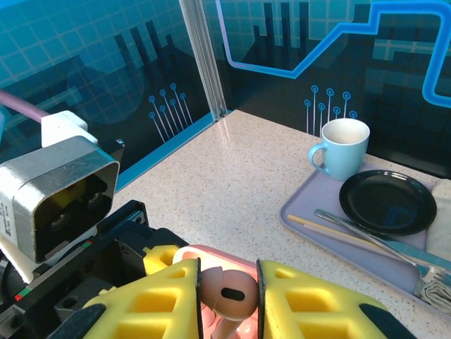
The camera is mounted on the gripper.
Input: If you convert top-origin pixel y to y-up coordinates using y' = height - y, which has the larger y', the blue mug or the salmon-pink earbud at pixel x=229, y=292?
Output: the blue mug
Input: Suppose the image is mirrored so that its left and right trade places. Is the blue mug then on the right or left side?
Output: left
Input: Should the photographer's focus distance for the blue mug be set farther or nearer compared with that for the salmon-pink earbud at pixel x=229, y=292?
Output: farther
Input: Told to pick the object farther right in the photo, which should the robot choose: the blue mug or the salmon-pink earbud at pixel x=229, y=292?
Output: the blue mug
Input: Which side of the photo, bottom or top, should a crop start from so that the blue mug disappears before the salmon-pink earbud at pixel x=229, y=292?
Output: top
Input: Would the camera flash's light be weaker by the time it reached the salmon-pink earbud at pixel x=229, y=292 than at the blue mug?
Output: no
